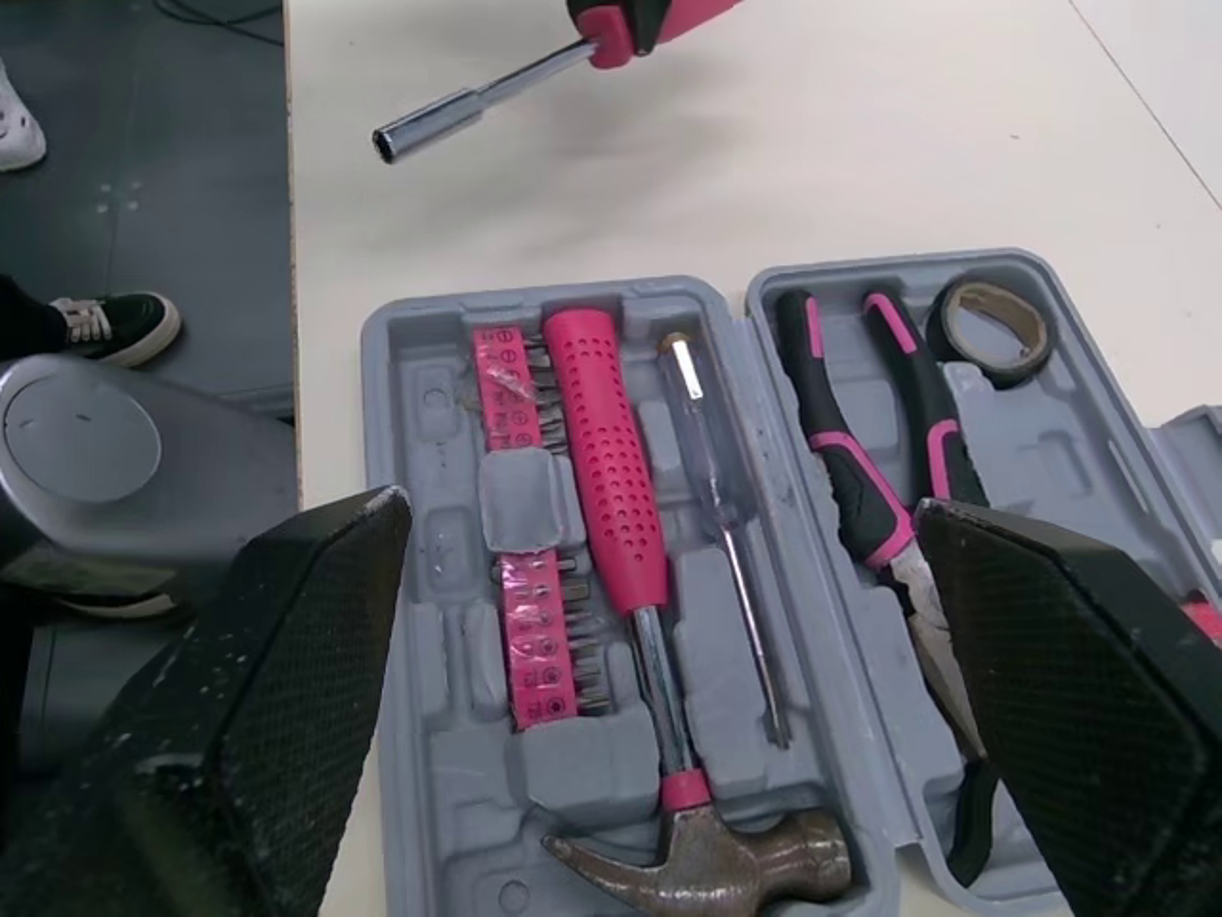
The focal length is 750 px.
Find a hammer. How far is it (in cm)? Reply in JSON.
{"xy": [718, 870], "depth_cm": 18.1}
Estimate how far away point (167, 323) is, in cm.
104.7
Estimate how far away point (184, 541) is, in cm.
32.2
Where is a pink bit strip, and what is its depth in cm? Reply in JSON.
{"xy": [531, 600], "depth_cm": 20.6}
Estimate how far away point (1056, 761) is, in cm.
7.2
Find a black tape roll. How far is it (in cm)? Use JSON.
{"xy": [978, 297], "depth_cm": 27.3}
